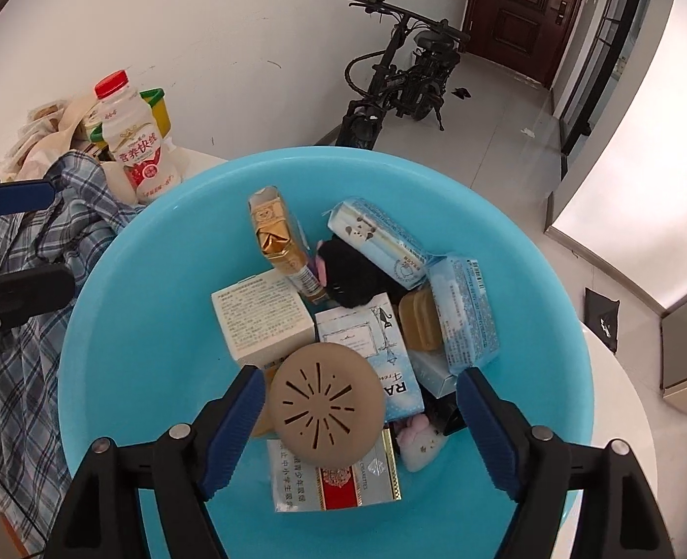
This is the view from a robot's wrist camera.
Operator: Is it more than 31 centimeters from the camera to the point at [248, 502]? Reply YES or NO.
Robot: NO.
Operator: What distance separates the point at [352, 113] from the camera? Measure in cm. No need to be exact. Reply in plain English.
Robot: Around 105 centimeters.
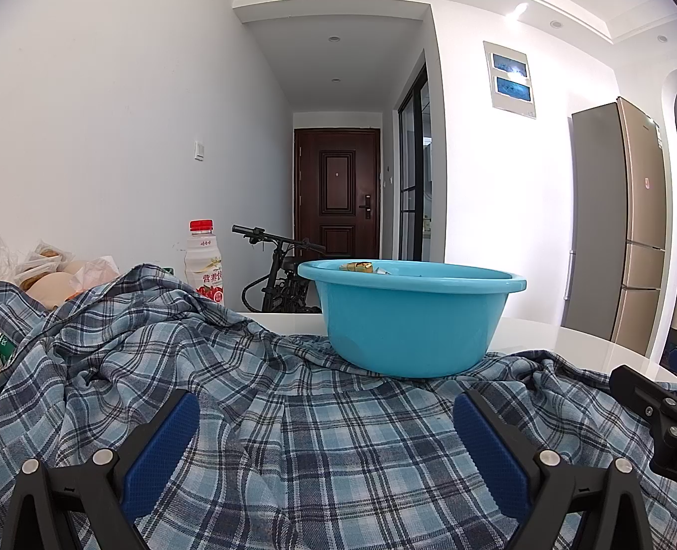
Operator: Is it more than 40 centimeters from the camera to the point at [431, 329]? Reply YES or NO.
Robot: NO.
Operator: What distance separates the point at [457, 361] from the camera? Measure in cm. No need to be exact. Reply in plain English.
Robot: Around 28 centimeters.
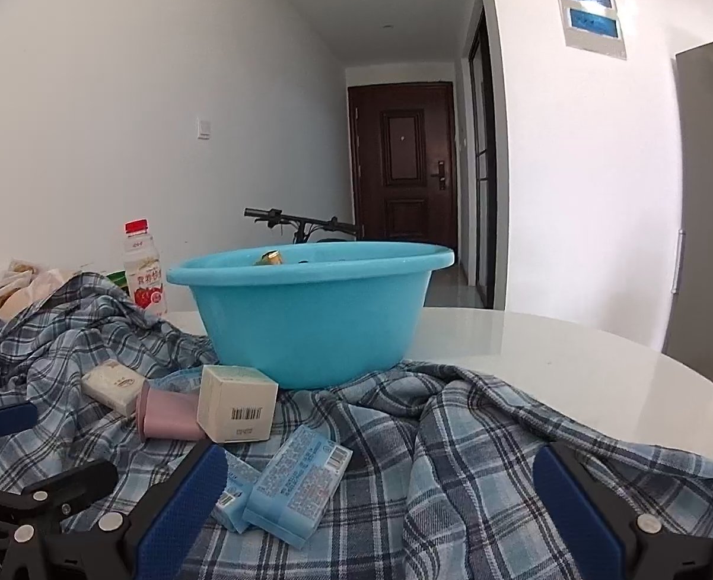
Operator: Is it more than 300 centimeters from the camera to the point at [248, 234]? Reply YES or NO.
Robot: NO.
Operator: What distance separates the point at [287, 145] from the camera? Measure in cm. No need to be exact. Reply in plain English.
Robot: Around 216 centimeters.
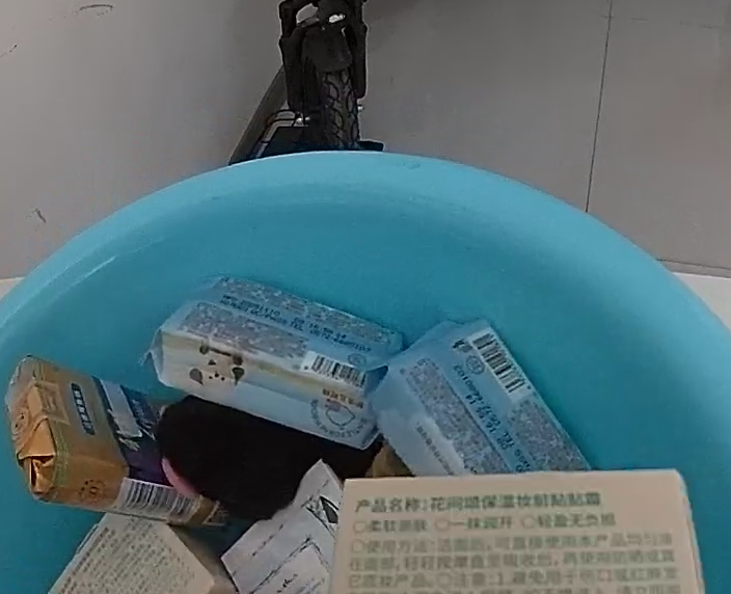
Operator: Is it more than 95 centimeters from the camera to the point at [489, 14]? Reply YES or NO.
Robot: YES.
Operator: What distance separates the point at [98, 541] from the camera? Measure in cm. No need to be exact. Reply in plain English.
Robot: Around 21 centimeters.
